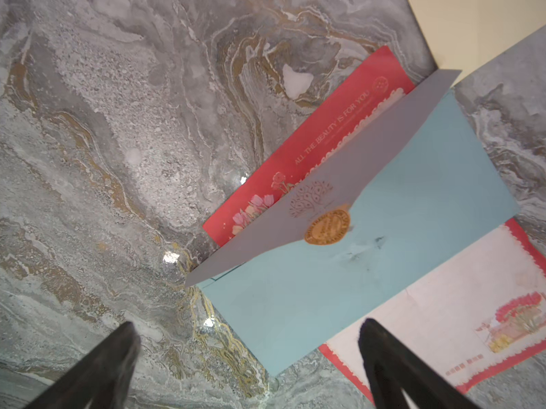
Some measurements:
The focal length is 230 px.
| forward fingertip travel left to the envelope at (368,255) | 7.7 cm |
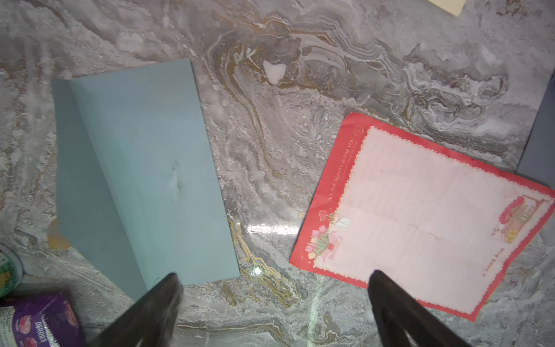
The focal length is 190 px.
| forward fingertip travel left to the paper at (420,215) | 10.8 cm |
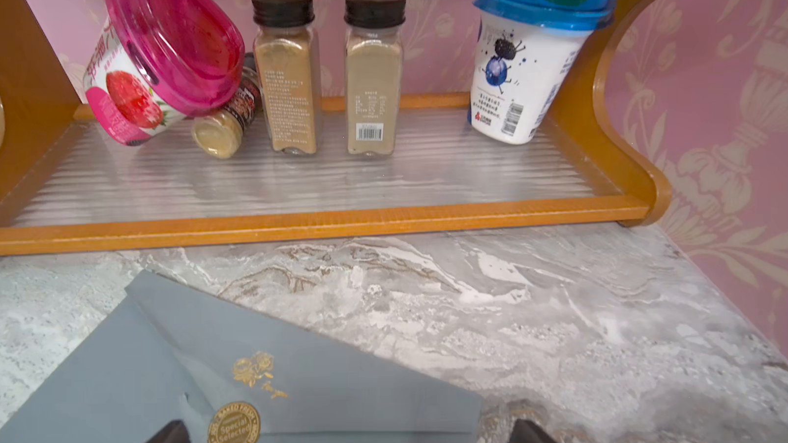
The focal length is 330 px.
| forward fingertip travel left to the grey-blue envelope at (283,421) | 4.9 cm |
